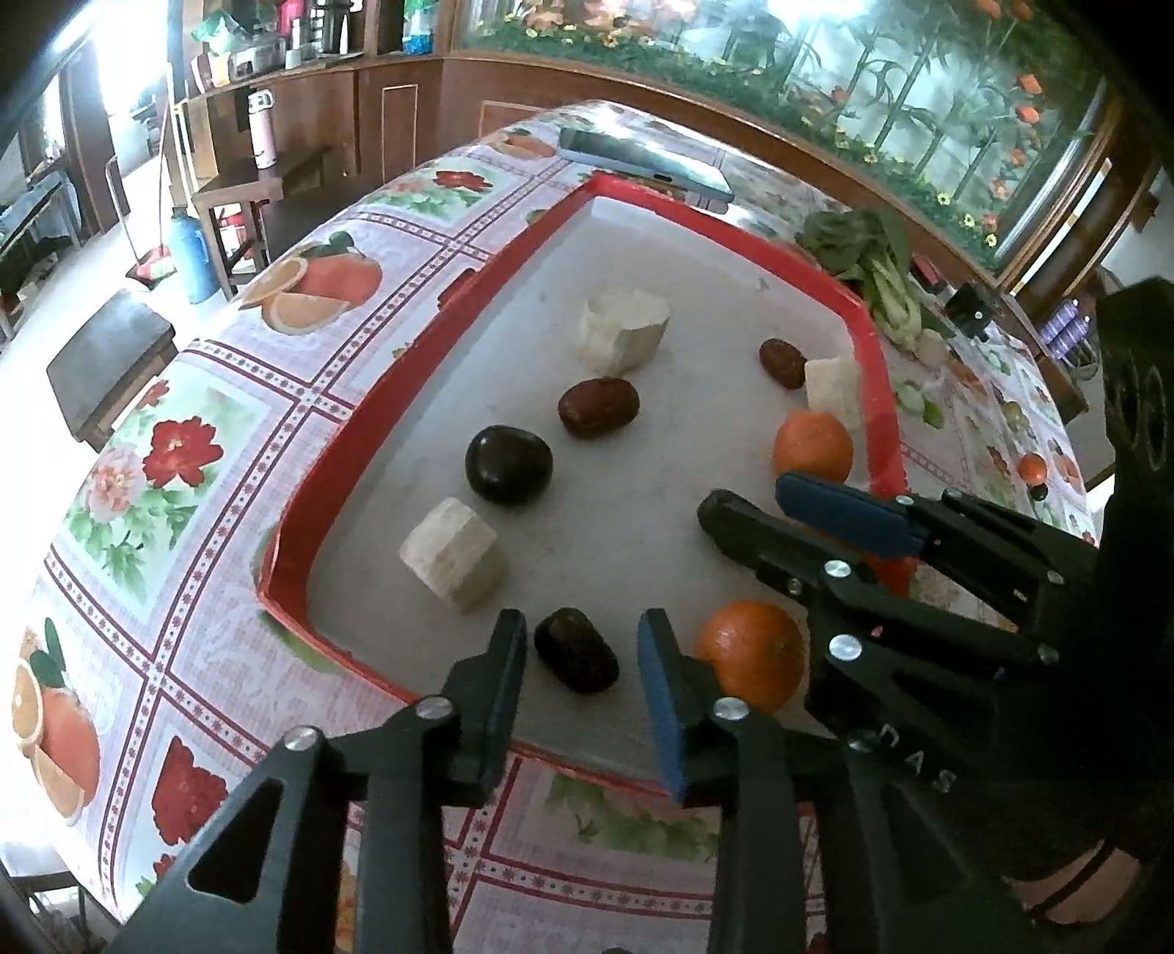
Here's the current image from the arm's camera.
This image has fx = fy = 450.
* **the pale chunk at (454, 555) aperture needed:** 1.1 inches
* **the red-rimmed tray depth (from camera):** 5.2 inches
